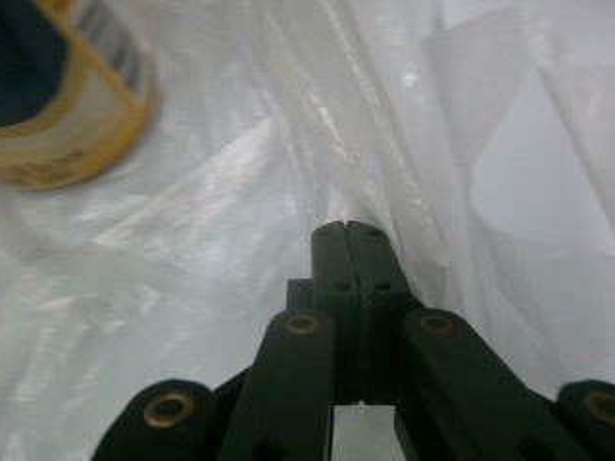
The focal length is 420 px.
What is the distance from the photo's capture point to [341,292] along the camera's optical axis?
7.9 centimetres

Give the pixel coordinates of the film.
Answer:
(379,145)

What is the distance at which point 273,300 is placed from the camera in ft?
0.449

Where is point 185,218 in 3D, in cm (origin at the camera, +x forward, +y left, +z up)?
(15.2, 4.4, 0.5)

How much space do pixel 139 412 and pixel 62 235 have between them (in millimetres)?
122

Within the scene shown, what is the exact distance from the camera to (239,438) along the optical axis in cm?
5.0

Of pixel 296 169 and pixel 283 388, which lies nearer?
pixel 283 388

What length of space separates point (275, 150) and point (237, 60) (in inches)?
1.69

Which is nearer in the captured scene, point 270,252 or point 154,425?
point 154,425

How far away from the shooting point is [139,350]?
0.432ft

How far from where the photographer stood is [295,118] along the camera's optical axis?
16.2 cm

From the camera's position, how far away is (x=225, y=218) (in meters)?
0.152

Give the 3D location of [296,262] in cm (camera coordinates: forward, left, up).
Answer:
(14.3, 0.4, -1.1)

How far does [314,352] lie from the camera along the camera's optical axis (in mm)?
64

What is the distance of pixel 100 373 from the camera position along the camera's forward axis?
12.9 cm

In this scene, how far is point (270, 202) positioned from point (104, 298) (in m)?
0.066

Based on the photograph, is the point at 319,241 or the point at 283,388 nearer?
the point at 283,388

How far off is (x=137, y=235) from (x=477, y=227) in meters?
0.120
